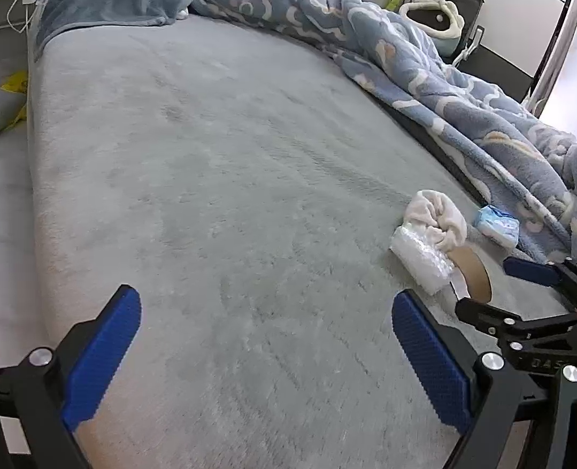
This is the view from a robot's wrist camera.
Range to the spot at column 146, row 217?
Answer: approximately 236mm
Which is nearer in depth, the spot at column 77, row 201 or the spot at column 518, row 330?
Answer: the spot at column 518, row 330
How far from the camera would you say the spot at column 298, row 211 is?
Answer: approximately 286mm
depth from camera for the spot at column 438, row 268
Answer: approximately 244mm
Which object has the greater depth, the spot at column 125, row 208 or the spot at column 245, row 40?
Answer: the spot at column 245, row 40
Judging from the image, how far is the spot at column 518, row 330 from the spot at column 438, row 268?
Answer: approximately 93mm
